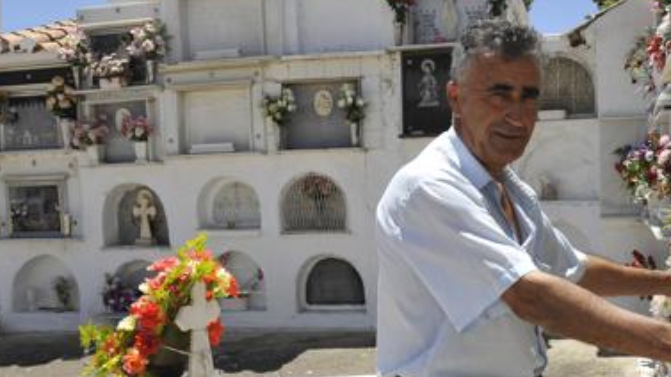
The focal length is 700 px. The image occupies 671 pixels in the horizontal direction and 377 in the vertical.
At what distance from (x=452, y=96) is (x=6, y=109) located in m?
16.4

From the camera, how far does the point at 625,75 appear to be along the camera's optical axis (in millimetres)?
11645

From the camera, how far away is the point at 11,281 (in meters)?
17.1

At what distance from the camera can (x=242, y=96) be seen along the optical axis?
15.1 metres

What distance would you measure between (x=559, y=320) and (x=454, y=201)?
48cm

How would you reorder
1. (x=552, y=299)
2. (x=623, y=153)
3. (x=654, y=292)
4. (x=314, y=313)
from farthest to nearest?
(x=314, y=313) → (x=623, y=153) → (x=654, y=292) → (x=552, y=299)

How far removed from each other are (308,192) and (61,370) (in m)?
5.62

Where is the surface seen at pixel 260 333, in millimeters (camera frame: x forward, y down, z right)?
(14589, 2960, -1499)

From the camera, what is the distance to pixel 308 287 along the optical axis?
15034mm

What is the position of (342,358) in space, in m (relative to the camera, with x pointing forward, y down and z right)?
(12.21, 2.94, 0.14)

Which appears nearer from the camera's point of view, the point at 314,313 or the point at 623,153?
the point at 623,153

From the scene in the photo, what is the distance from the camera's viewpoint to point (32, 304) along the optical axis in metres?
17.3

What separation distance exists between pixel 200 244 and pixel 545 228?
416 centimetres

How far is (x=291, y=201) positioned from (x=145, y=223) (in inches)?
134

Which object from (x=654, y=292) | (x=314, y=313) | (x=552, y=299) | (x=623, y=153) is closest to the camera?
(x=552, y=299)

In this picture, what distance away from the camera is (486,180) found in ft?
7.99

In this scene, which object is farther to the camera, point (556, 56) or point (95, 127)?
point (95, 127)

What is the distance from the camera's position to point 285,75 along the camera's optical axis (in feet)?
47.9

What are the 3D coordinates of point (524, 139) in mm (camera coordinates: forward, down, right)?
(2416, -173, 667)

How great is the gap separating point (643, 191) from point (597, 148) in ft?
10.1

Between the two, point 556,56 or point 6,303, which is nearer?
point 556,56

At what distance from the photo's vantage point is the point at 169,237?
15696 millimetres

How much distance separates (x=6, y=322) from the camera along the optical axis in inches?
675
